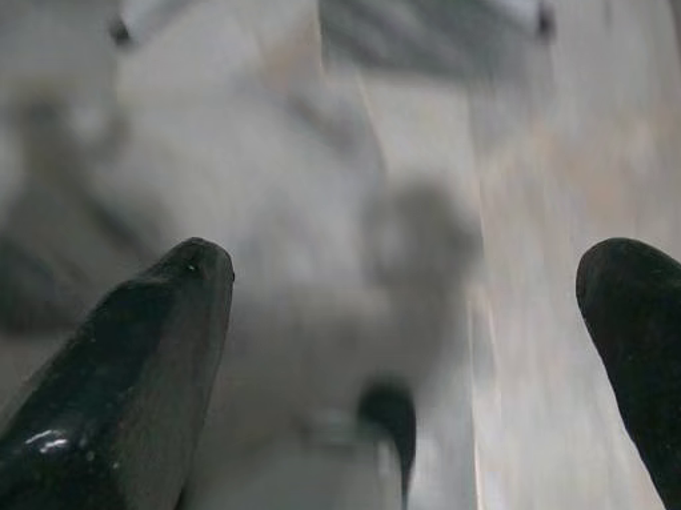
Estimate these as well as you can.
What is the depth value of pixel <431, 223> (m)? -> Roughly 0.675 m
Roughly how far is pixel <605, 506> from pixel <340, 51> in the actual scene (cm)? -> Roughly 64.5 cm
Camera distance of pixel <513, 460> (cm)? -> Roughly 60.8 cm
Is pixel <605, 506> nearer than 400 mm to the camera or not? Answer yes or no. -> No
